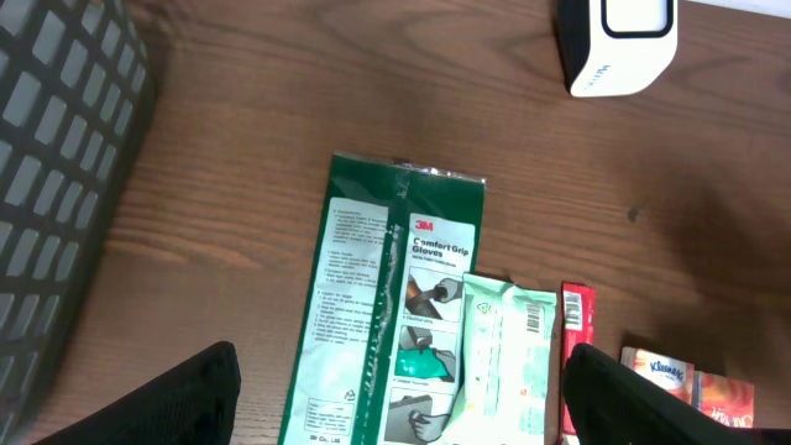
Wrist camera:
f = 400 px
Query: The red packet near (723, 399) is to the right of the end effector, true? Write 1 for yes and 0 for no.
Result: 1
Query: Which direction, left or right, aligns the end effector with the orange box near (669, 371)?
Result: right
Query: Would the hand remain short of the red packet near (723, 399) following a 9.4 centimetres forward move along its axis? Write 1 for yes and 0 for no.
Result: 1
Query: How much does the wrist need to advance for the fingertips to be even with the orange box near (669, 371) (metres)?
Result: 0.168
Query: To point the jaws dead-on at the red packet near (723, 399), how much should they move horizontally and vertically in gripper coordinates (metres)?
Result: right by 0.263 / down by 0.197
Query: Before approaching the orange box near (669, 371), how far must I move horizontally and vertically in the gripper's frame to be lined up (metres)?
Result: right by 0.222 / down by 0.180
